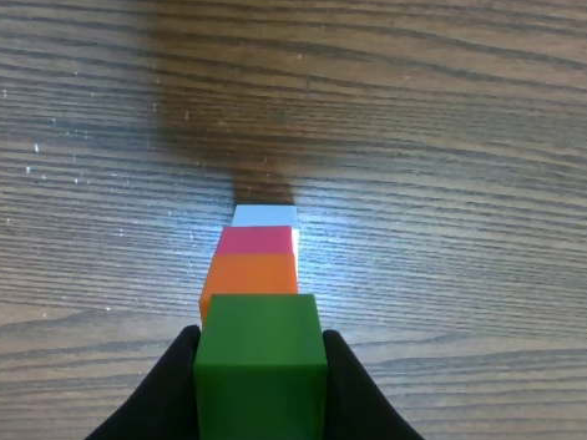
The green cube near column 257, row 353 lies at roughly 3 inches from the camera.
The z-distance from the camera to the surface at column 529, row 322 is 8 inches.
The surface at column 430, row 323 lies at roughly 8 inches from the camera.
